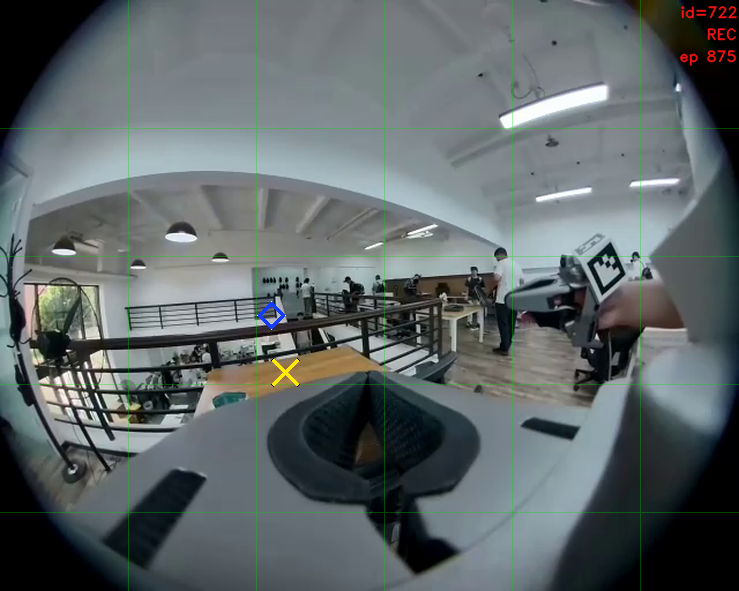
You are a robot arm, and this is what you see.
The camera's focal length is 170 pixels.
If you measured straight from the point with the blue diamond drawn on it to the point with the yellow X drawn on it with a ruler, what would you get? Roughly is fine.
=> About 445 cm
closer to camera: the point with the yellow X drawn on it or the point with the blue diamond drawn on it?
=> The point with the yellow X drawn on it
